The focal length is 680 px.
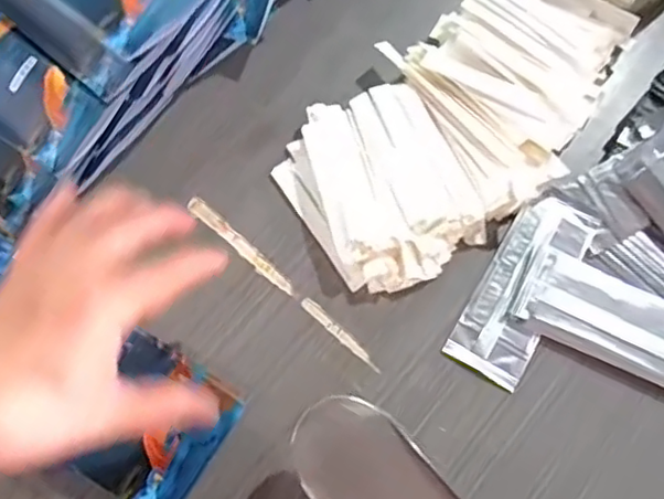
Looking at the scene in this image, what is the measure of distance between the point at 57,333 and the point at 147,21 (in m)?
0.19

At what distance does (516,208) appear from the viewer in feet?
1.39

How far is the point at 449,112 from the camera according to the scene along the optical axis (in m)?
0.41

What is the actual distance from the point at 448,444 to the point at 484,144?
6.99 inches

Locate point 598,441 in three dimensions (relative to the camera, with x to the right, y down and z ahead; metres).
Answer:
(0.153, 0.110, 0.392)

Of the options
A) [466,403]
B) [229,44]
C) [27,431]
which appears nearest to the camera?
[27,431]

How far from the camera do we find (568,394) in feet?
1.31

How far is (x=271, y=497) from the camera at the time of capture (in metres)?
0.38

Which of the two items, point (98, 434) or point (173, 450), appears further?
point (173, 450)

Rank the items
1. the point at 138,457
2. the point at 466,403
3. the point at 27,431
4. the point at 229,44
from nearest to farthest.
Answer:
the point at 27,431, the point at 138,457, the point at 466,403, the point at 229,44

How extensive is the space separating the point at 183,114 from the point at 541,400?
11.09 inches

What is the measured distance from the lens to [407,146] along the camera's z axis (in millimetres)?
414

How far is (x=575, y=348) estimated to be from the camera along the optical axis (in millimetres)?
407

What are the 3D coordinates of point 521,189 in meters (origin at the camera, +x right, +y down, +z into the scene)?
(0.113, -0.036, 0.408)

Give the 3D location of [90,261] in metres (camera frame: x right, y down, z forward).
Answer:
(-0.110, 0.005, 0.310)

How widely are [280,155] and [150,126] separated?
85 mm

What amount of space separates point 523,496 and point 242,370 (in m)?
0.17

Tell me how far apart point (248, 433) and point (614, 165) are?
27.3 cm

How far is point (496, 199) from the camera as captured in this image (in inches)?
15.83

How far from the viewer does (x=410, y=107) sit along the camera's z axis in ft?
1.37

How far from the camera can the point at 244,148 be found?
43.5 centimetres

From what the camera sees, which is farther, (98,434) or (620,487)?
(620,487)
